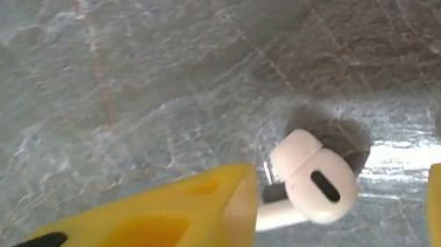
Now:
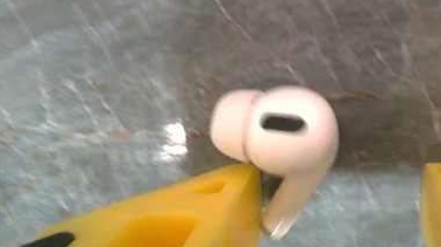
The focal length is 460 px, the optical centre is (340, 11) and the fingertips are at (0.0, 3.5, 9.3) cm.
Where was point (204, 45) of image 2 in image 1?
[277, 109]
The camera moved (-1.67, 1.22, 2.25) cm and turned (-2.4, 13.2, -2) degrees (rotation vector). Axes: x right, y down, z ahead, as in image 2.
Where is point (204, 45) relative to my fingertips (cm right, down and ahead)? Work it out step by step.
Match in image 1: (277, 109)
Lens distortion: small
With the camera's turn undone = (277, 109) rotated by (2.4, -13.2, 2) degrees = (161, 90)
Shift in y = 90 - 45 = 45 px
Pixels from centre = 90 - 11 = 79 px
Depth = (focal length * move down - pixels from centre * move ahead) / shift = (460 * 1.22 - 79 * 2.25) / 45 = (561.2 - 177.75) / 45 = 383.45 / 45 = 8.5 cm
Right of the camera = (x - centre x) * depth / focal length = (204 - 340) * 8.5 / 460 = -2.5 cm
Down from the camera = (y - centre y) * depth / focal length = (45 - 11) * 8.5 / 460 = 0.6 cm
From the fingertips = (right, down, depth) - fingertips = (-2.5, 0.6, 8.5) - (0.0, 3.5, 9.3) = (-2.5, -2.9, -0.8) cm
If I closed now, would that point be between the fingertips? no
